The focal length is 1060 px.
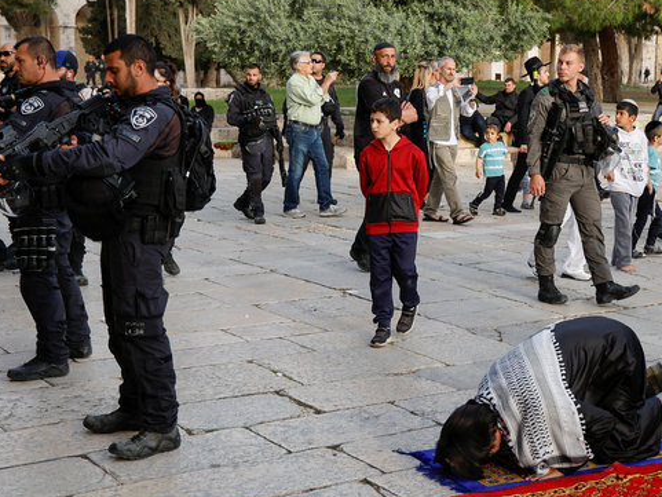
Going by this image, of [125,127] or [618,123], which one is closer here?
[125,127]

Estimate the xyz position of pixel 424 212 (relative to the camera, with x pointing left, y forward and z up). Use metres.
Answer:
(-1.03, 11.71, 0.39)

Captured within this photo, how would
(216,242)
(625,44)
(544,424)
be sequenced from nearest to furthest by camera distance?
1. (544,424)
2. (216,242)
3. (625,44)

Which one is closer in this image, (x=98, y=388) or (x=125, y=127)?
(x=125, y=127)

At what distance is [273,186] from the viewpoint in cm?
1463

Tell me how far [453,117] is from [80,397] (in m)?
6.80

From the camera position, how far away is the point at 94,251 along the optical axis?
980 centimetres

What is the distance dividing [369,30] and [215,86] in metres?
33.8

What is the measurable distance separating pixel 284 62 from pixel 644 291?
14.3 meters

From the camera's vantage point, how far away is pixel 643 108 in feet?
96.5

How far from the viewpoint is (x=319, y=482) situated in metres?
4.22

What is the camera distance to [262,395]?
5408 mm

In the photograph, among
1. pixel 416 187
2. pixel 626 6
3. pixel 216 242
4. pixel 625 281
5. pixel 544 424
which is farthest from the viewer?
pixel 626 6

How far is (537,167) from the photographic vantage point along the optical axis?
24.2 feet

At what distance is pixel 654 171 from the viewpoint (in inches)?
383

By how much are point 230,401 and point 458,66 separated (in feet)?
56.4

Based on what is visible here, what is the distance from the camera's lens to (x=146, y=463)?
175 inches

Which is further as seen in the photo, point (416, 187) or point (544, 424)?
point (416, 187)

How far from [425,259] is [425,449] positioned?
4.87 metres

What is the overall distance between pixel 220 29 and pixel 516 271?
14.8m

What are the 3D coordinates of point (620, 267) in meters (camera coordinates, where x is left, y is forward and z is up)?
(-2.43, 8.95, -0.16)

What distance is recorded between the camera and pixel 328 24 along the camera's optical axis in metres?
20.3

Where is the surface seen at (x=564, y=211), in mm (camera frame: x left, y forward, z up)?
(-1650, 7503, 262)
